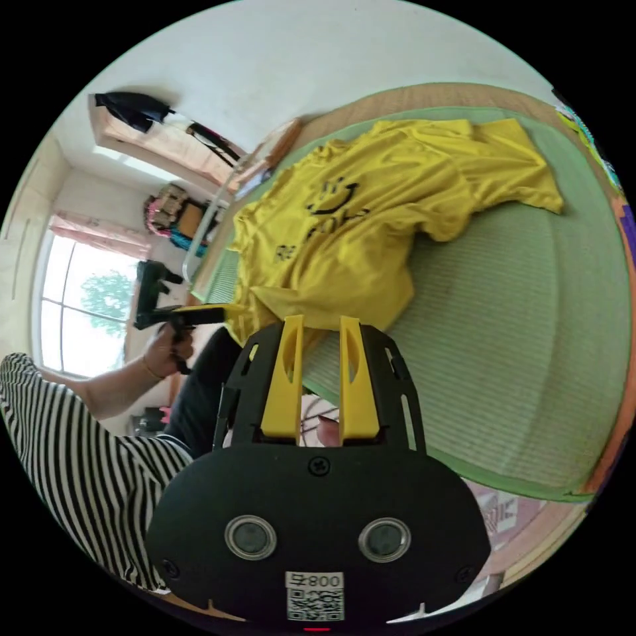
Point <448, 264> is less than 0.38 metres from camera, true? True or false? true
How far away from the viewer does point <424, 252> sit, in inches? Somewhere near 8.1 inches.
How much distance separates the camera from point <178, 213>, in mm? Close to 1561 millimetres.
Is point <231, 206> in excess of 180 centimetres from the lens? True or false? false
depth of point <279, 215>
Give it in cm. Approximately 45.6 centimetres.
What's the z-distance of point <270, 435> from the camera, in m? 0.058 metres or so.
